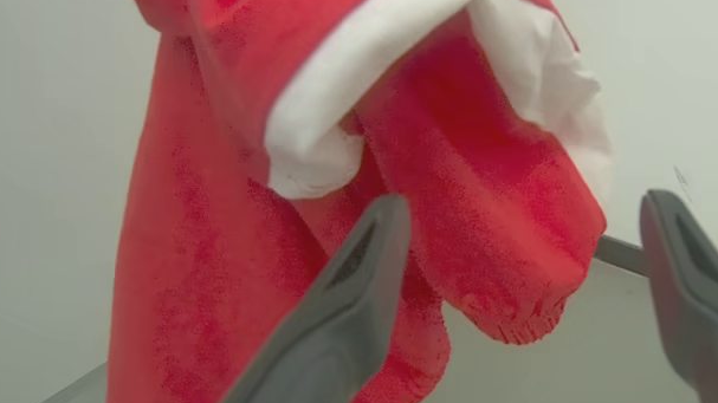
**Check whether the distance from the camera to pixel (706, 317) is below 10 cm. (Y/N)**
Y

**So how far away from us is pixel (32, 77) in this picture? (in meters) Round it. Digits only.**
0.59

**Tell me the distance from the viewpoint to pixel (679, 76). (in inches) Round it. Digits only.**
26

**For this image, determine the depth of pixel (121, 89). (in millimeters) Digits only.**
662

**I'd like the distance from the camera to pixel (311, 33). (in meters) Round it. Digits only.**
0.13

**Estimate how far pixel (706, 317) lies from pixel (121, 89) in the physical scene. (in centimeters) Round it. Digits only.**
66

